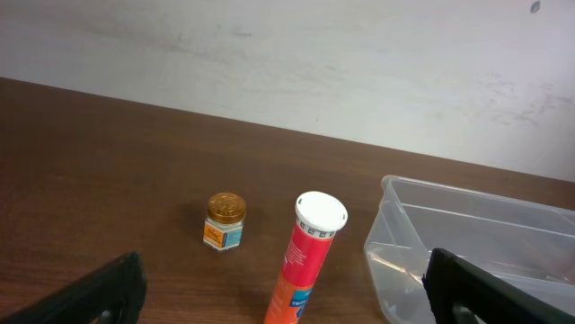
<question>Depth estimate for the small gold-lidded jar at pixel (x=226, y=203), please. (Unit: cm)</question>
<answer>30.0</answer>
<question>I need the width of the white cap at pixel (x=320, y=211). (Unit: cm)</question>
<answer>3.3</answer>
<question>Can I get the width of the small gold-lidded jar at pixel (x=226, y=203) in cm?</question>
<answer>3.8</answer>
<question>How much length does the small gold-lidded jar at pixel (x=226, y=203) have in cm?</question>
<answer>6.2</answer>
